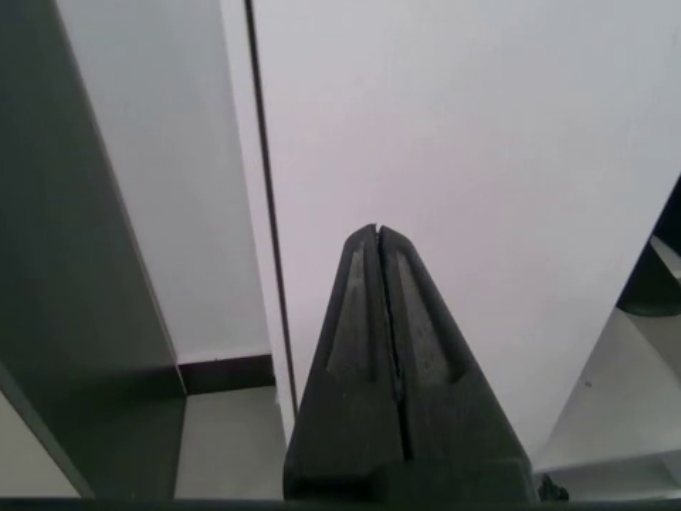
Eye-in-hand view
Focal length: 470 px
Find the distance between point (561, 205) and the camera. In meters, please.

around 0.267 meters

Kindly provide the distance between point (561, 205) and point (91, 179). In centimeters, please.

around 40.6 centimeters

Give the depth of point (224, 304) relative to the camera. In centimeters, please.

around 64.3 centimeters

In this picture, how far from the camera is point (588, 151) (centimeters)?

around 24.7 centimeters

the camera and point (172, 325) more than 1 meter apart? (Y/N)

N

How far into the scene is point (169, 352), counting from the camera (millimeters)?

around 653 millimeters

